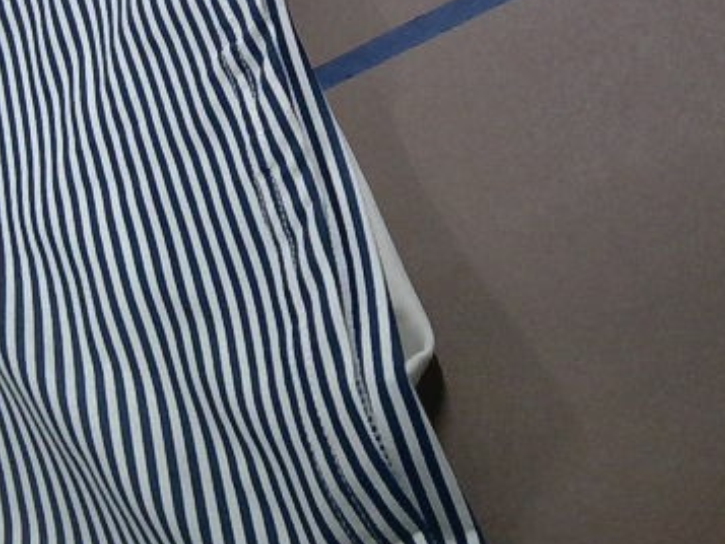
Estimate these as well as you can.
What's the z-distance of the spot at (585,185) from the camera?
28.4 cm
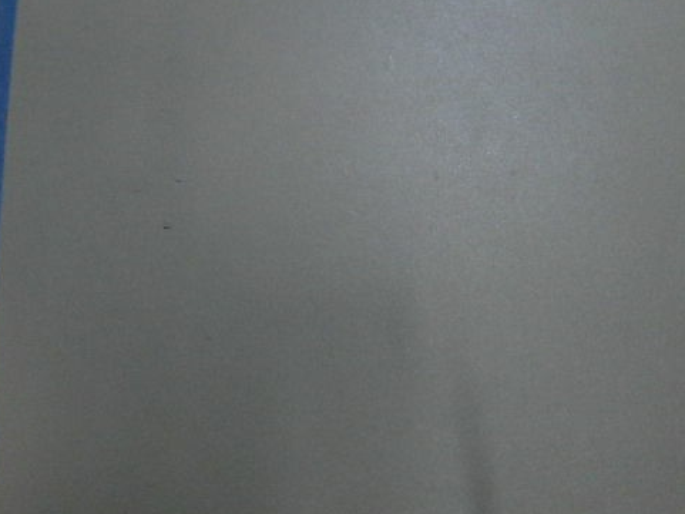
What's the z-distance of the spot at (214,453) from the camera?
26.2 cm
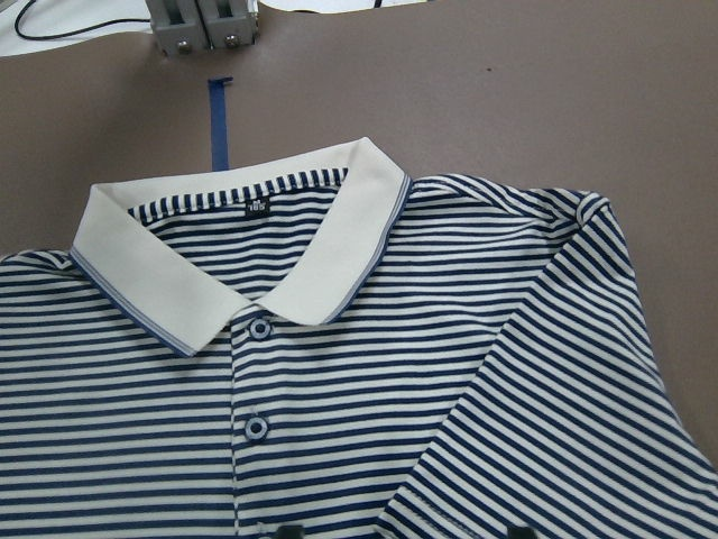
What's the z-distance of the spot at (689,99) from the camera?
34.3 cm
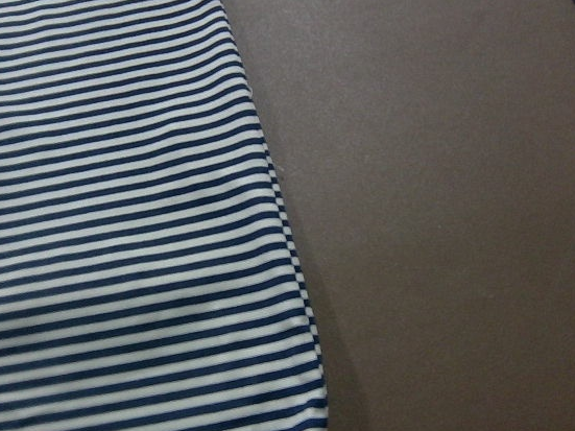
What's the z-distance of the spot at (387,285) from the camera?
18.2 cm
